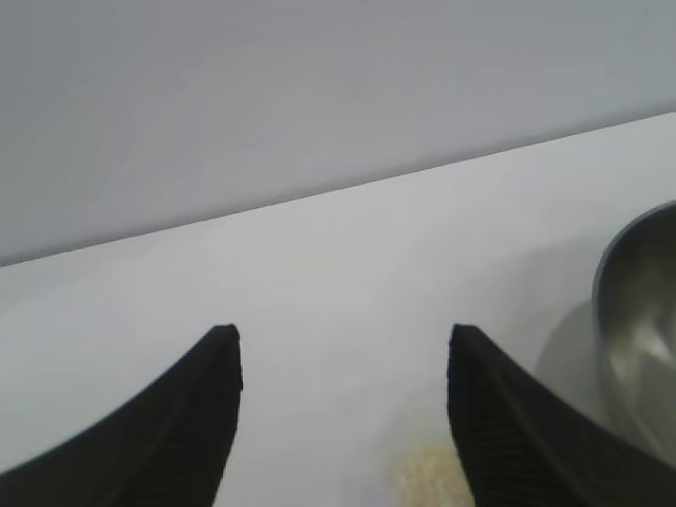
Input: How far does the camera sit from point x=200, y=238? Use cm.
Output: Measured from the camera, point x=200, y=238 is 42.9 centimetres away.
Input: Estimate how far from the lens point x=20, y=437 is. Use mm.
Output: In camera coordinates, point x=20, y=437 has a depth of 328 millimetres.
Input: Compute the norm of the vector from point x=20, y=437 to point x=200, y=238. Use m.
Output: Measured point to point, point x=20, y=437 and point x=200, y=238 are 0.175 metres apart.
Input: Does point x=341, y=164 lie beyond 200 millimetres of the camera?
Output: Yes.
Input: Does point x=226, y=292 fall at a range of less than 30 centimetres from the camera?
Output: No.
